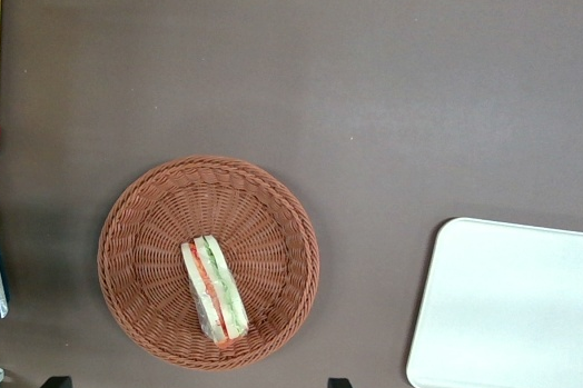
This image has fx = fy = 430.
Suppose the tray @ x=500, y=312 and a cup placed at the exact middle of the image trade positions. Which way does the tray @ x=500, y=312 travel, right or left?

Left.

If the photo were flipped horizontally, which side would the tray @ x=500, y=312 be on, right or left?

Left.

Would a gripper nudging the basket @ x=145, y=207 straight to the image's vertical midline push it right or left?

Right.

